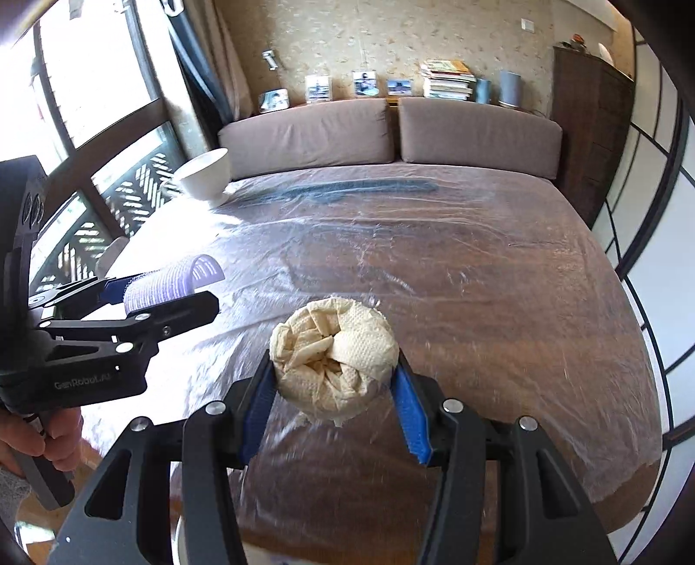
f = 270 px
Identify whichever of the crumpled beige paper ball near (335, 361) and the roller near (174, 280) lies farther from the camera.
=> the roller
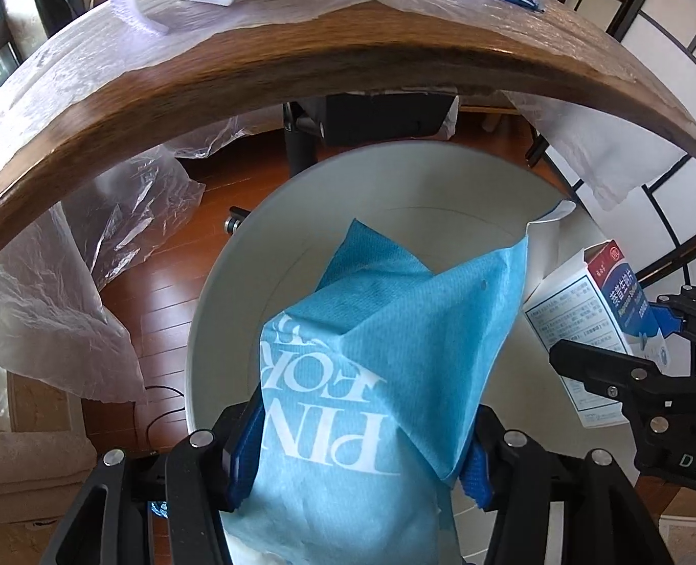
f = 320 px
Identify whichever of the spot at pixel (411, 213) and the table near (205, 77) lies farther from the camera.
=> the spot at pixel (411, 213)
